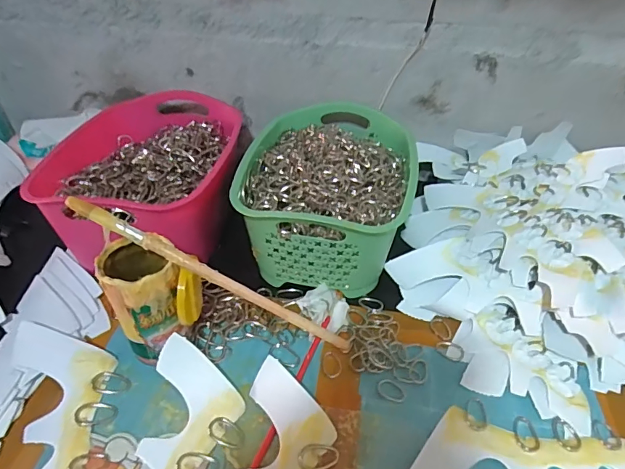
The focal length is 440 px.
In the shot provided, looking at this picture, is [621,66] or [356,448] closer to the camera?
[356,448]

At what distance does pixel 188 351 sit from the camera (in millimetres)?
425

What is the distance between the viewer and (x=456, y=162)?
644mm

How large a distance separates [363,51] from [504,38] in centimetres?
18.3

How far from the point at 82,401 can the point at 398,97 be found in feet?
1.737

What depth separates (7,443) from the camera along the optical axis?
388 mm

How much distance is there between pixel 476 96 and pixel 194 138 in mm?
392

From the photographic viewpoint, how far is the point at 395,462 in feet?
1.226

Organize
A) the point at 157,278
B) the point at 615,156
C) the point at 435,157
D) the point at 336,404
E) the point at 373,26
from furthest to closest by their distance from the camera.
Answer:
the point at 435,157
the point at 373,26
the point at 615,156
the point at 336,404
the point at 157,278

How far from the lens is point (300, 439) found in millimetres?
375

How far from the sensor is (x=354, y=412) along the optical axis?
16.01 inches

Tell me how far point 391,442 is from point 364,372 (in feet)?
0.236

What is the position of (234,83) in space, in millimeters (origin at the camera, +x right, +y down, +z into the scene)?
(-114, -221, 649)

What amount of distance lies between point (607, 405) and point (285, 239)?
1.168 ft

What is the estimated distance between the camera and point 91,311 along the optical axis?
0.491 metres

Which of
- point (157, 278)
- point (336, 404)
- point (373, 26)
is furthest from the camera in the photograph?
point (373, 26)

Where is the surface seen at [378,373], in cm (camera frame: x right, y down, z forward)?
(6.7, 13.9, 43.6)

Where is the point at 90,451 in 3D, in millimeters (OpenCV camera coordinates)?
(-187, 183, 379)

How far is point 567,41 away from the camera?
21.43 inches

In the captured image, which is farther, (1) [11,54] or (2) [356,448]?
(1) [11,54]

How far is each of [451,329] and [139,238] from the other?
332 millimetres

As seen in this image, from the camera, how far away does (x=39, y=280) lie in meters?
0.517

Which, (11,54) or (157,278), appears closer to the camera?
(157,278)
